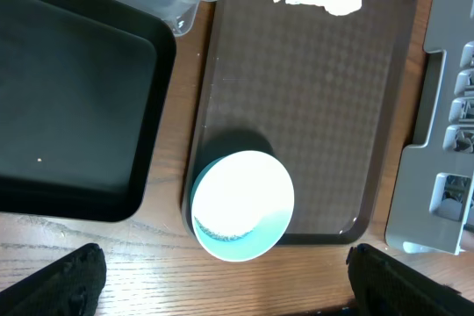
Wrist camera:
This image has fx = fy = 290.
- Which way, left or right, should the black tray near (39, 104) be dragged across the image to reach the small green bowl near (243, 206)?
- right
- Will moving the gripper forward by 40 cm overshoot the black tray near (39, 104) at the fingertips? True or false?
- true
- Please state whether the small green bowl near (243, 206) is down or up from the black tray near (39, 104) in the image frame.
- down
